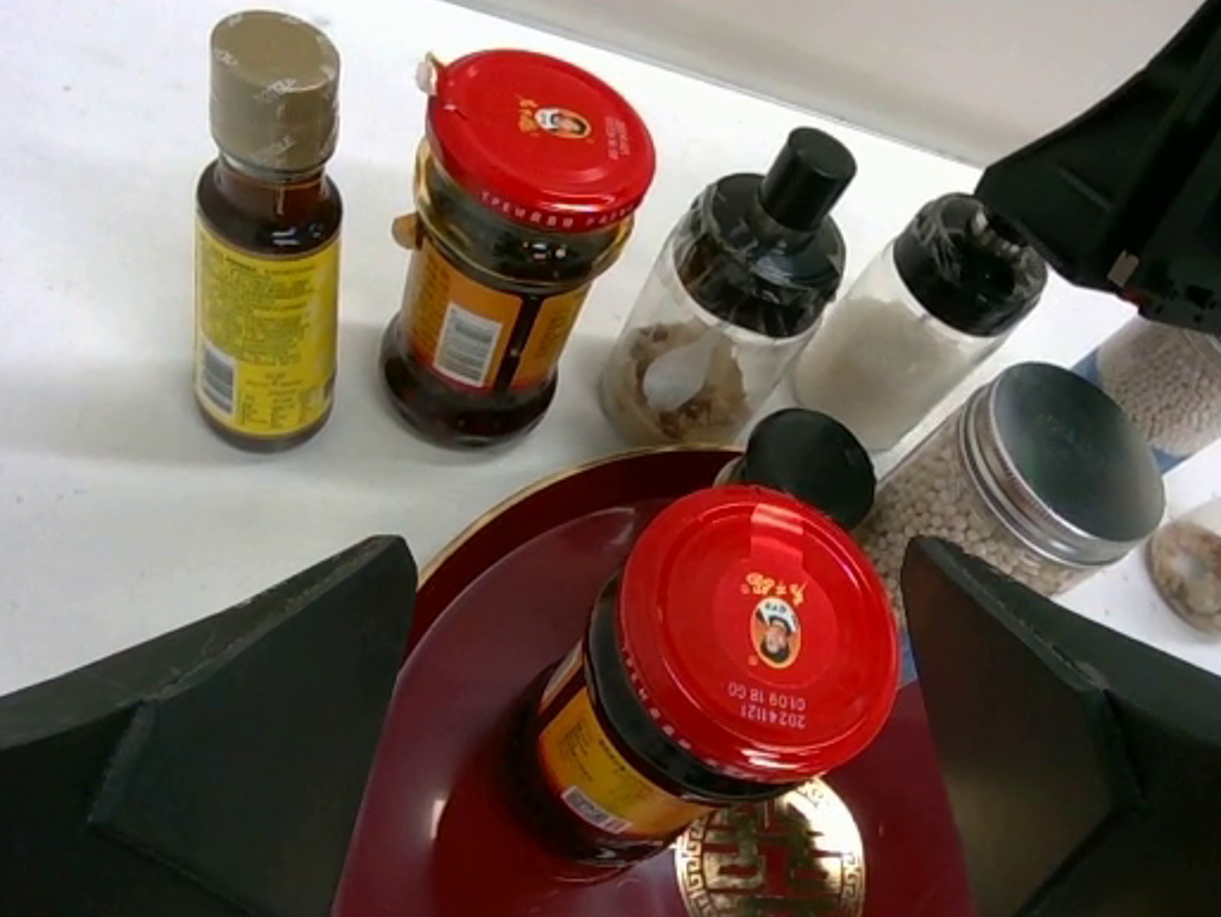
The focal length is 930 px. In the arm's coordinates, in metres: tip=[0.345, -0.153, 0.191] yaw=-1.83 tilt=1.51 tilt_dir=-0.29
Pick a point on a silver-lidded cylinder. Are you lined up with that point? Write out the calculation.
Silver-lidded cylinder: pixel (1022, 490)
Spot straight below the gripper: (443, 818)
Gap right in the picture ≈ 0.107 m
Gap up in the picture ≈ 0.053 m
Picture right, in the arm's axes = (cos(yaw), sin(yaw)) = (cos(-1.83), sin(-1.83)) = (-0.256, -0.967)
Picture up, in the arm's axes = (-sin(yaw), cos(yaw)) = (0.967, -0.256)
Move = gap right · picture right + gap up · picture up = 0.107 · (-0.256, -0.967) + 0.053 · (0.967, -0.256) = (0.024, -0.117) m
Target = tip + move = (0.345, -0.153) + (0.024, -0.117) = (0.369, -0.270) m
Length of the move = √(0.024² + (-0.117)²) = 0.119 m
Lined up (within 0.02 m)? 0.119 ≥ 0.02, so no
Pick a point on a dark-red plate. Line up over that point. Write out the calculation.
Dark-red plate: pixel (466, 873)
Spot straight below the gripper: (443, 818)
Gap right in the picture ≈ 0.010 m
Gap up in the picture ≈ -0.015 m
Picture right, in the arm's axes = (cos(yaw), sin(yaw)) = (cos(-1.83), sin(-1.83)) = (-0.256, -0.967)
Picture up, in the arm's axes = (-sin(yaw), cos(yaw)) = (0.967, -0.256)
Move = gap right · picture right + gap up · picture up = 0.010 · (-0.256, -0.967) + (-0.015) · (0.967, -0.256) = (-0.017, -0.006) m
Target = tip + move = (0.345, -0.153) + (-0.017, -0.006) = (0.328, -0.159) m
Length of the move = √((-0.017)² + (-0.006)²) = 0.018 m
Lined up already (within 0.02 m)? 0.018 < 0.02, so yes
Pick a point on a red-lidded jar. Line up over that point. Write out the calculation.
Red-lidded jar: pixel (737, 642)
Spot straight below the gripper: (443, 818)
Gap right in the picture ≈ 0.034 m
Gap up in the picture ≈ 0.007 m
Picture right, in the arm's axes = (cos(yaw), sin(yaw)) = (cos(-1.83), sin(-1.83)) = (-0.256, -0.967)
Picture up, in the arm's axes = (-sin(yaw), cos(yaw)) = (0.967, -0.256)
Move = gap right · picture right + gap up · picture up = 0.034 · (-0.256, -0.967) + 0.007 · (0.967, -0.256) = (-0.002, -0.035) m
Target = tip + move = (0.345, -0.153) + (-0.002, -0.035) = (0.343, -0.188) m
Length of the move = √((-0.002)² + (-0.035)²) = 0.035 m
Lined up already (within 0.02 m)? 0.035 ≥ 0.02, so no
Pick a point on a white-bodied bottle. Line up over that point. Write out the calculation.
White-bodied bottle: pixel (915, 326)
Spot straight below the gripper: (443, 818)
Gap right in the picture ≈ 0.143 m
Gap up in the picture ≈ 0.181 m
Picture right, in the arm's axes = (cos(yaw), sin(yaw)) = (cos(-1.83), sin(-1.83)) = (-0.256, -0.967)
Picture up, in the arm's axes = (-sin(yaw), cos(yaw)) = (0.967, -0.256)
Move = gap right · picture right + gap up · picture up = 0.143 · (-0.256, -0.967) + 0.181 · (0.967, -0.256) = (0.138, -0.185) m
Target = tip + move = (0.345, -0.153) + (0.138, -0.185) = (0.483, -0.338) m
Length of the move = √(0.138² + (-0.185)²) = 0.231 m
Lined up already (within 0.02 m)? 0.231 ≥ 0.02, so no
